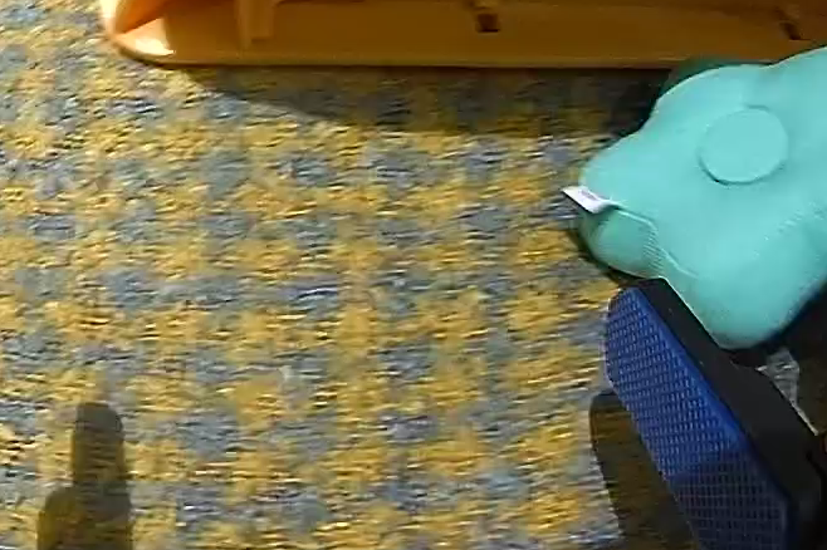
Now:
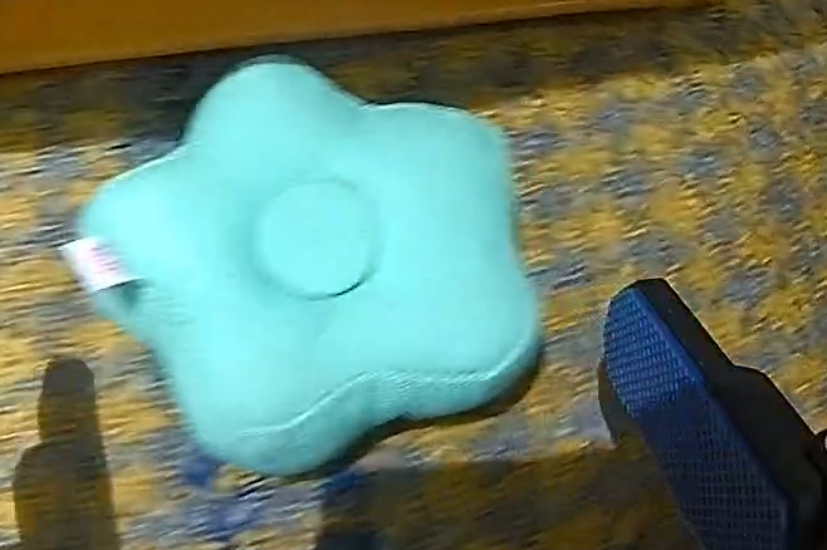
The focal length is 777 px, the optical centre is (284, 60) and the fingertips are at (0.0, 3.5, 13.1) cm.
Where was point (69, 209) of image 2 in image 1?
[572, 187]
